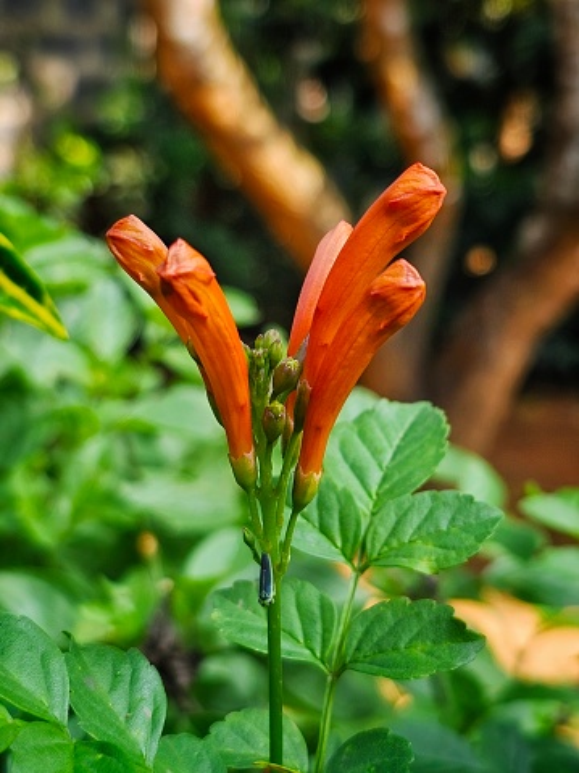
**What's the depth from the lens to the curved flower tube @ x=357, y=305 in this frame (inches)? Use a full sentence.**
Measured from the camera, the curved flower tube @ x=357, y=305 is 7.2 inches away.

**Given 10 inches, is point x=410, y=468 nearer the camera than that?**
yep

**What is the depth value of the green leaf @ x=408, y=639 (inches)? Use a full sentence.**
The green leaf @ x=408, y=639 sits 7.4 inches from the camera.

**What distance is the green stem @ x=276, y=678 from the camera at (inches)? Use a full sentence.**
The estimated depth of the green stem @ x=276, y=678 from the camera is 7.0 inches.

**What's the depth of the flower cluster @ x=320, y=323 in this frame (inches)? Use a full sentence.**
The flower cluster @ x=320, y=323 is at a depth of 7.4 inches.

